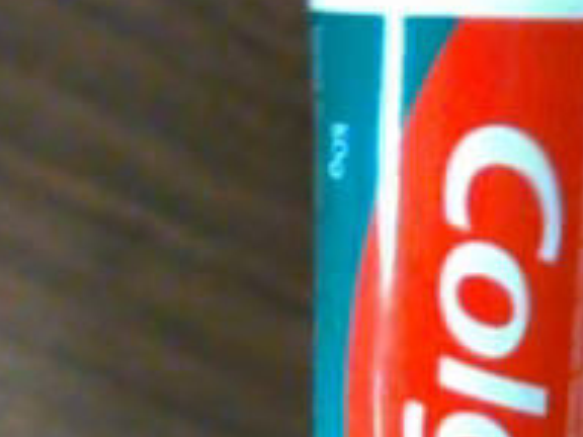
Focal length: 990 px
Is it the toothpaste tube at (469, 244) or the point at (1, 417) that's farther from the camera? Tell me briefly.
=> The point at (1, 417) is deeper.
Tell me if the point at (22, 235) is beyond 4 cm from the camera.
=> yes
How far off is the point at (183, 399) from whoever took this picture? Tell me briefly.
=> Close to 9.0 cm.
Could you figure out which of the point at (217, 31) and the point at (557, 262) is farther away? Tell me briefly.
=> The point at (217, 31) sits farther back.
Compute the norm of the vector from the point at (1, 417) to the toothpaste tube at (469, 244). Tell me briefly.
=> About 5.1 cm, straight-line.
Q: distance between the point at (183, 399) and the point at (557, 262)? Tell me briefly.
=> I get 4.1 cm.
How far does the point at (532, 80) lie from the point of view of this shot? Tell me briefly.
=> The camera is 6.2 cm from the point at (532, 80).
